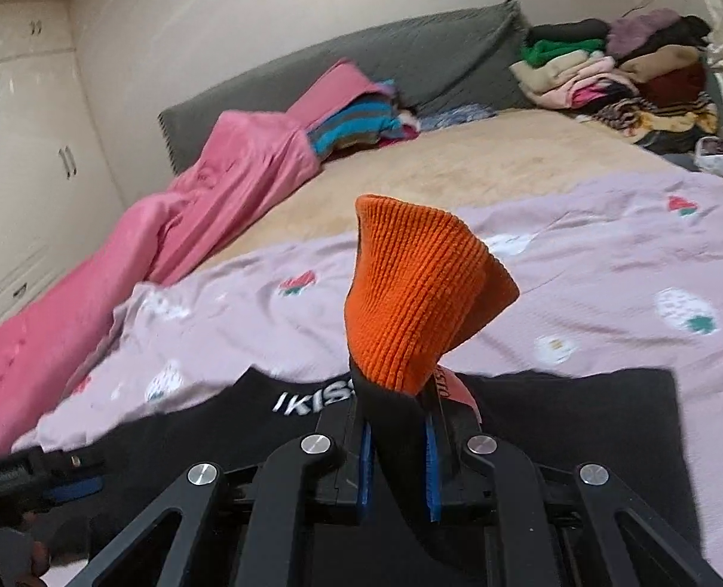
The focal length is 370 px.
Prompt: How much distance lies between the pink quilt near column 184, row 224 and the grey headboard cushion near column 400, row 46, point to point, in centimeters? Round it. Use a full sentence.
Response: Going straight from the pink quilt near column 184, row 224 to the grey headboard cushion near column 400, row 46 covers 144 centimetres.

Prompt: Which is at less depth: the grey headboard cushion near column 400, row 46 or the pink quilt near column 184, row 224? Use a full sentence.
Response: Between the grey headboard cushion near column 400, row 46 and the pink quilt near column 184, row 224, the one more in the foreground is the pink quilt.

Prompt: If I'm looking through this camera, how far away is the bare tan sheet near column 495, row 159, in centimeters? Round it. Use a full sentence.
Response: The bare tan sheet near column 495, row 159 sits 87 centimetres from the camera.

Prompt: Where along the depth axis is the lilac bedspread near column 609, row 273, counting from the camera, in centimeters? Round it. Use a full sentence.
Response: The distance between the lens and the lilac bedspread near column 609, row 273 is 33 centimetres.

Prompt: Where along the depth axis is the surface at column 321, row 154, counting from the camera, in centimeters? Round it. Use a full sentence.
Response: The camera is separated from the surface at column 321, row 154 by 144 centimetres.

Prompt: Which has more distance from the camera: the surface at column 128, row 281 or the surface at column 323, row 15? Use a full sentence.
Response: Of the surface at column 323, row 15 and the surface at column 128, row 281, the one farther from the camera is the surface at column 323, row 15.

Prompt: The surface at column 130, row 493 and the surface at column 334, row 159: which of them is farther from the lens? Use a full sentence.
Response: Of the surface at column 130, row 493 and the surface at column 334, row 159, the one sitting further away is the surface at column 334, row 159.

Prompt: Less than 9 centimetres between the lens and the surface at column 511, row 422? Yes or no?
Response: No.

